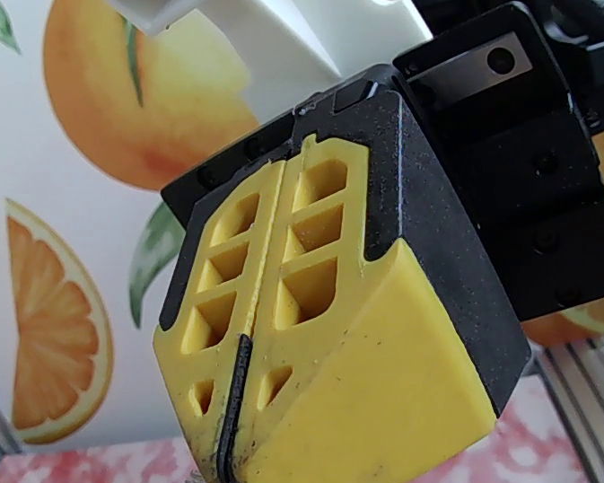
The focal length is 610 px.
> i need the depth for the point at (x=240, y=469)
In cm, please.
7.4 centimeters.
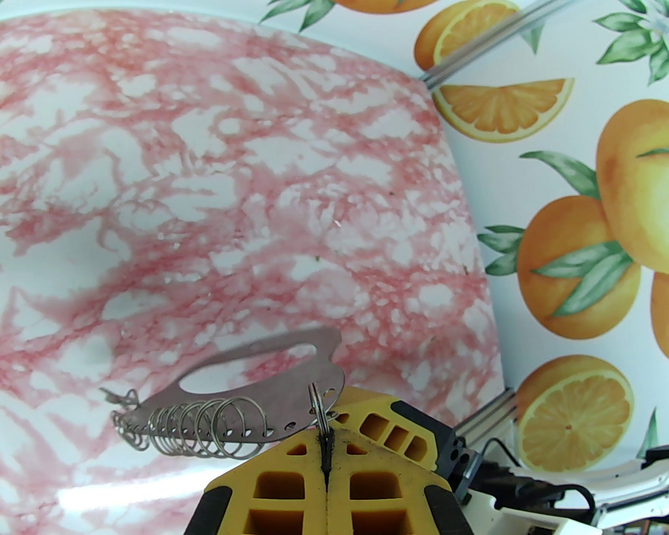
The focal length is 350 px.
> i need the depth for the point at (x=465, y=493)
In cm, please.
13.6 centimeters.
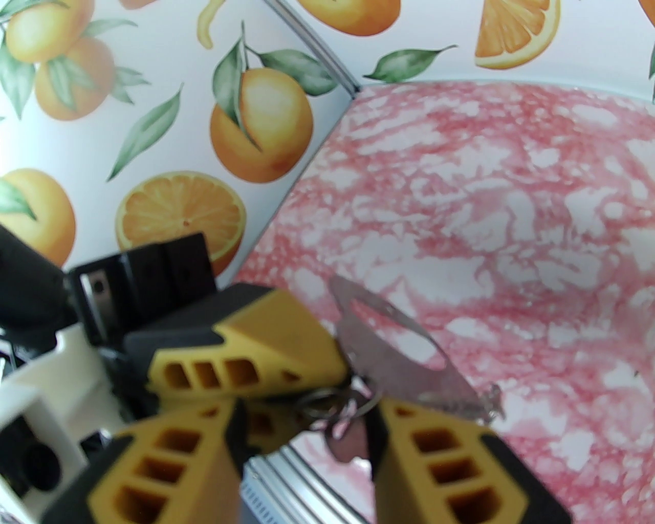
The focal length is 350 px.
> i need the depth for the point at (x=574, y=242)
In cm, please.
30.3 centimeters.
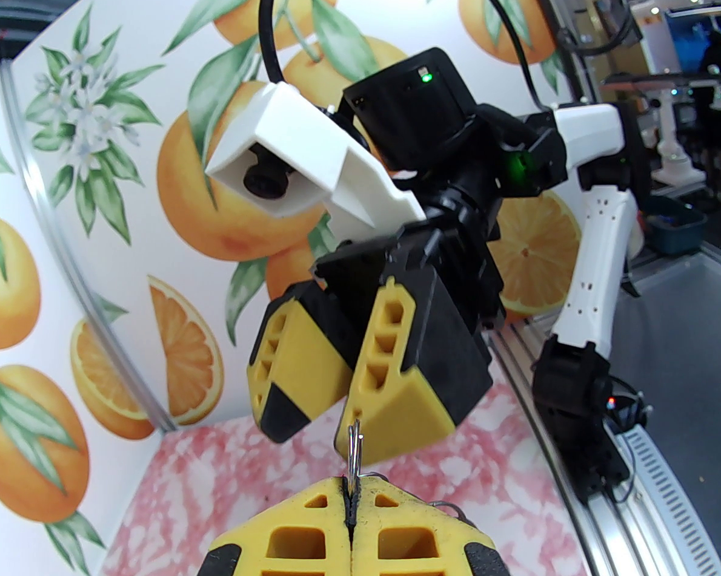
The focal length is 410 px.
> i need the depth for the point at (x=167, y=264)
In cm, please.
68.5 centimeters.
